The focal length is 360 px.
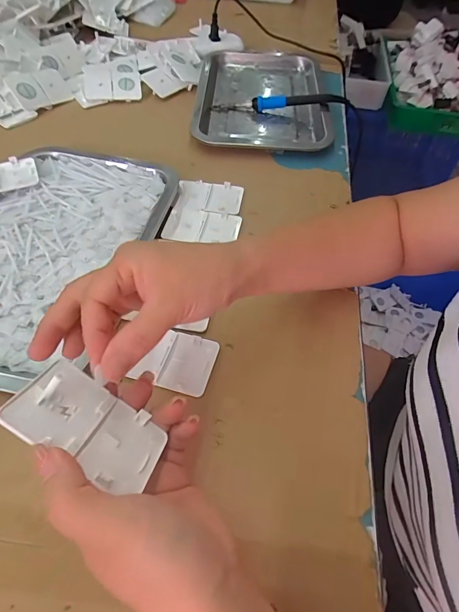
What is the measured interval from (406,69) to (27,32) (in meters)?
1.287

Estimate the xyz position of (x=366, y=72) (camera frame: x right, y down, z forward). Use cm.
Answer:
(63.1, -107.4, 154.2)

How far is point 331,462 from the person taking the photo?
0.289 meters

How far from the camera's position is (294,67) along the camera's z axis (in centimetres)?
66.2

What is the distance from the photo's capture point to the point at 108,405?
236mm

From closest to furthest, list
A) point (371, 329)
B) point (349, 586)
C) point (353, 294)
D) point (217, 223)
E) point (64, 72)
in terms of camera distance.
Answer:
point (349, 586) < point (353, 294) < point (217, 223) < point (64, 72) < point (371, 329)

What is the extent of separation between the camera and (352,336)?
1.138 ft

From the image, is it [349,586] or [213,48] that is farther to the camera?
[213,48]

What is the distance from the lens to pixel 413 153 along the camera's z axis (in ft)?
4.749

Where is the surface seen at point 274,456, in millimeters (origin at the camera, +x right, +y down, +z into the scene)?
(36, 117, 294)

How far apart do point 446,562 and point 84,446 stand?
211mm

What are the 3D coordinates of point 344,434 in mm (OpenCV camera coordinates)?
(95, 104, 299)

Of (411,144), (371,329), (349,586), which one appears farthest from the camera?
(411,144)

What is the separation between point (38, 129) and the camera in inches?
21.52

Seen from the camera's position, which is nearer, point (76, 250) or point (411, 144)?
point (76, 250)

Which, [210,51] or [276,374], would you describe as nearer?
[276,374]

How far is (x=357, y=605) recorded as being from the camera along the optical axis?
0.246 meters

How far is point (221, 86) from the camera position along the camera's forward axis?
2.056 feet

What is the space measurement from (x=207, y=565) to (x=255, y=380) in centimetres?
15.9

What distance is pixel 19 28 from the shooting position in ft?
1.982

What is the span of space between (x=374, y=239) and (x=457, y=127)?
1.210 metres

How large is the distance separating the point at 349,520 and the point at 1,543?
9.39 inches

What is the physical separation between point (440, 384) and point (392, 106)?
1262 mm
